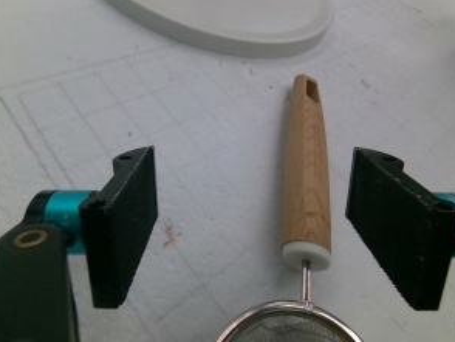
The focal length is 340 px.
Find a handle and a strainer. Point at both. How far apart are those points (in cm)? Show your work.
Handle: at (307, 206), depth ~ 14.0 cm
Strainer: at (282, 321), depth ~ 12.1 cm
Offset in the image plane ~ 4.1 cm
Depth offset = 14.0 - 12.1 = 1.9 cm
Total distance = sqrt(offset in the image plane**2 + depth offset**2) = sqrt(4.1**2 + 1.9**2) = 4.5 cm
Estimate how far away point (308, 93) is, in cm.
20.6
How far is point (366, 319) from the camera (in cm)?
14.0
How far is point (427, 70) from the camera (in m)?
0.29
